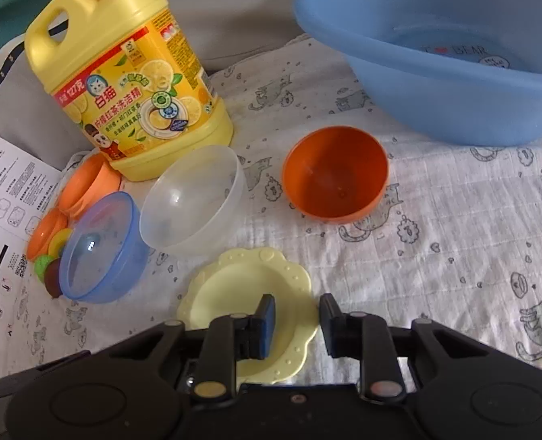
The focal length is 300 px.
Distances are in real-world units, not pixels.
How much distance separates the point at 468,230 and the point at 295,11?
194 millimetres

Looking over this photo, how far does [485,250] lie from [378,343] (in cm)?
11.8

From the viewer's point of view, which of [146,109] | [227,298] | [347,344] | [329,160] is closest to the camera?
[347,344]

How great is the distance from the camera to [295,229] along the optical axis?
0.203 meters

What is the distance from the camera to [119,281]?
0.677 feet

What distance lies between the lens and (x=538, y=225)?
0.132 meters

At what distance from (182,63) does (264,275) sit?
183 millimetres

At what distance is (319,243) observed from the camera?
0.624 ft

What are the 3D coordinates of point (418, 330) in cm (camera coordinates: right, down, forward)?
(4.4, 3.3, 7.8)

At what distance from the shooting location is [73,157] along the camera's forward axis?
45.5 centimetres

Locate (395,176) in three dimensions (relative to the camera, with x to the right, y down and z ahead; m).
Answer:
(0.085, -0.031, 0.193)

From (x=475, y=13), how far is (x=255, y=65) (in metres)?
0.259

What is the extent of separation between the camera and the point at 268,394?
0.055 meters

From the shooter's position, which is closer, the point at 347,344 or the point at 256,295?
the point at 347,344

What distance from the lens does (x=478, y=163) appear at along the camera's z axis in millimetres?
169

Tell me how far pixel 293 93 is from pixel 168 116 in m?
0.127

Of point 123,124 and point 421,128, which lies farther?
point 123,124

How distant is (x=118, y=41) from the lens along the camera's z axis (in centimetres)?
17.9

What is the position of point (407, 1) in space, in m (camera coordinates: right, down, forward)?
(0.140, -0.240, 0.236)

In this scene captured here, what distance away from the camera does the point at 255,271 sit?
172 millimetres

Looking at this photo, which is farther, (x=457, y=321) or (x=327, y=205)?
(x=327, y=205)

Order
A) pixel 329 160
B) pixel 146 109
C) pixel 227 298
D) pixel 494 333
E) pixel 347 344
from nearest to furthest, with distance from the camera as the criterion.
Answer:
1. pixel 347 344
2. pixel 494 333
3. pixel 227 298
4. pixel 329 160
5. pixel 146 109

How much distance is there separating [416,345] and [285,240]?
0.131 m
